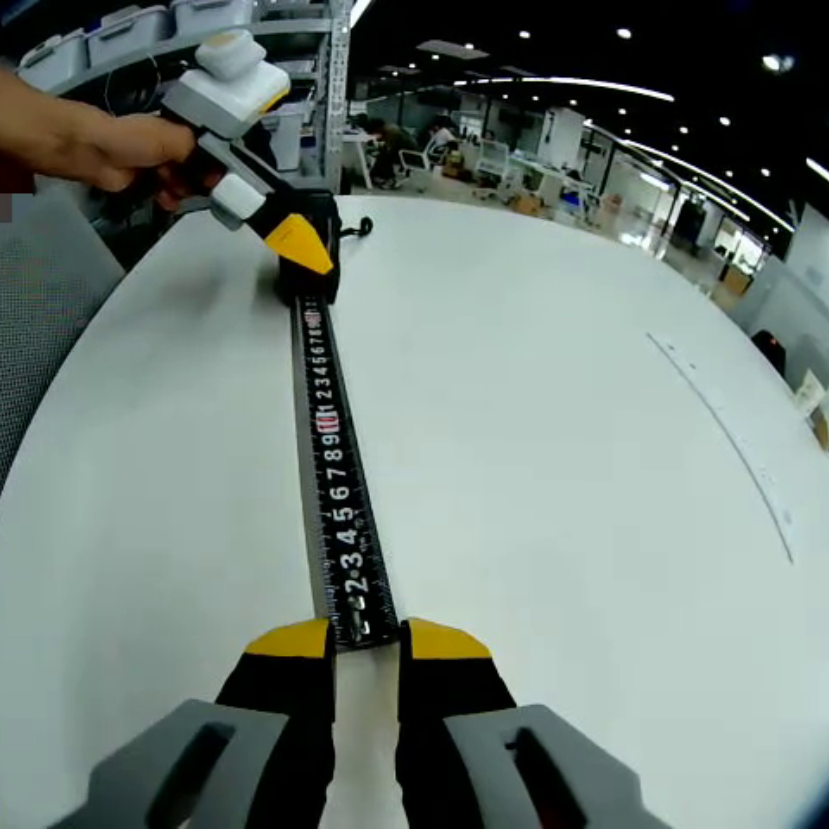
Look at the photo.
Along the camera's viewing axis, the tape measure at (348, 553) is 13.1 centimeters out.
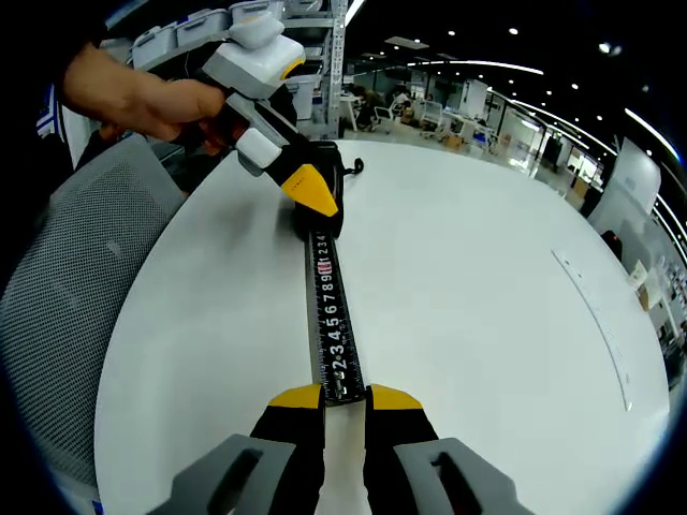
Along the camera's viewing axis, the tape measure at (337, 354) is 12.4 centimeters out.
